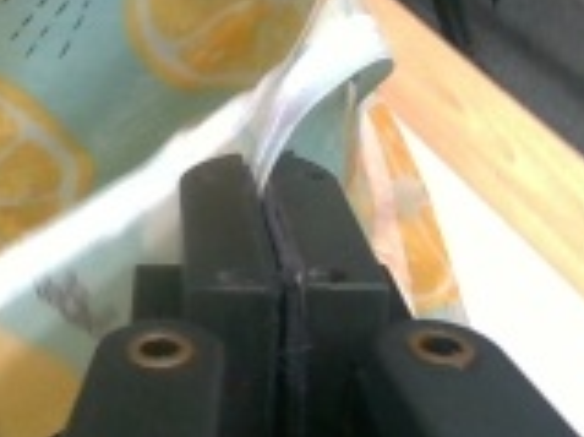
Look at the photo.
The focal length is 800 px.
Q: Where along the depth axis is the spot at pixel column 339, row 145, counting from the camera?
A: 6.0 inches.
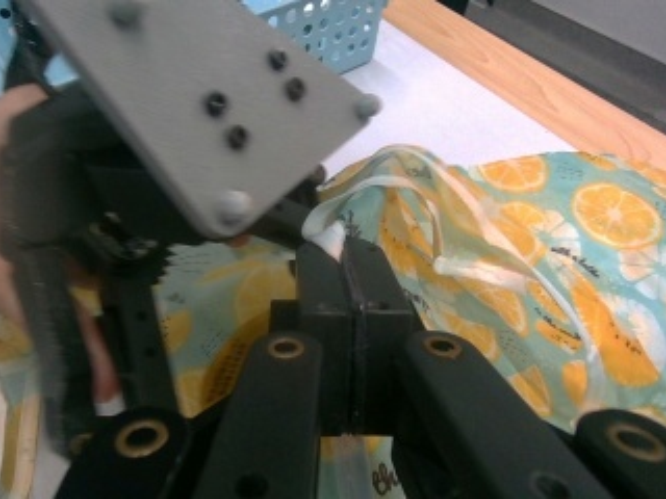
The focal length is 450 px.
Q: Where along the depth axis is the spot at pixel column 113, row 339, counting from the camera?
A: 5.1 inches.
